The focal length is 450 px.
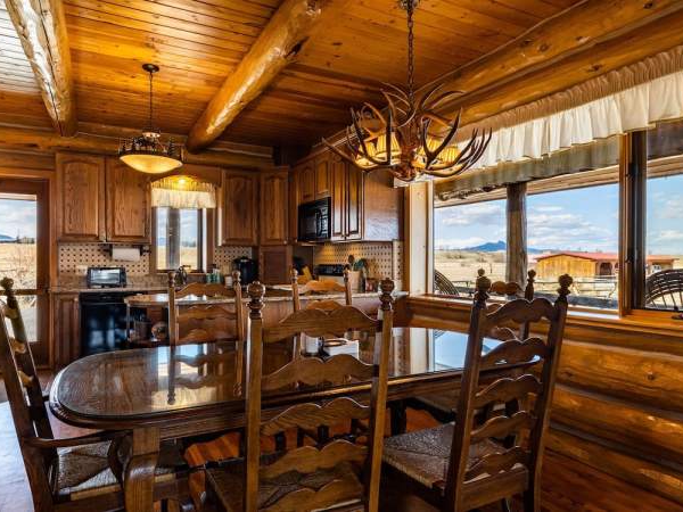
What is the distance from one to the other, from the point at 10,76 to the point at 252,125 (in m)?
2.12

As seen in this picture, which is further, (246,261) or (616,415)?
(246,261)

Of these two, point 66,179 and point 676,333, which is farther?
point 66,179

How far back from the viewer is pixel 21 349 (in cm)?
161

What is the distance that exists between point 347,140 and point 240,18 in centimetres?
112

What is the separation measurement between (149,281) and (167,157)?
6.70 ft

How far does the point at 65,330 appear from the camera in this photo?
4431 millimetres

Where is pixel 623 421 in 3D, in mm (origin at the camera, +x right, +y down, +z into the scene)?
(1522, 896, 2504)

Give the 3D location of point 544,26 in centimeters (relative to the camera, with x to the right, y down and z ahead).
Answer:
(117, -132, 265)

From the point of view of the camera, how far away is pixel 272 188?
5468 mm

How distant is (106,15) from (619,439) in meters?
3.76

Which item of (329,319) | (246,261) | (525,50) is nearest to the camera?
(329,319)

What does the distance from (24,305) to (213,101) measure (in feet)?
10.4

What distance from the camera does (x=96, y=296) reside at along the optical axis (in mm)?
4508

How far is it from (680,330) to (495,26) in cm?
196

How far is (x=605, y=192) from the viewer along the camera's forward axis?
2.94 metres

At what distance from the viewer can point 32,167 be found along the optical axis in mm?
4677

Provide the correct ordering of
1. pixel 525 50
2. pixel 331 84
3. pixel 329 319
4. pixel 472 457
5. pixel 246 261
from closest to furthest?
pixel 329 319
pixel 472 457
pixel 525 50
pixel 331 84
pixel 246 261

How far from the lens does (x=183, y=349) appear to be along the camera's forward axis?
2.14m

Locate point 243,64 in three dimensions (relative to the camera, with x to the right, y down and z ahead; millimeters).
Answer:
(-699, -1356, 3167)

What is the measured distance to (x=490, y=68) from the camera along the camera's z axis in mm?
2981

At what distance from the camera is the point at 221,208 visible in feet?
17.5

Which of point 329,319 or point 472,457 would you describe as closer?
point 329,319
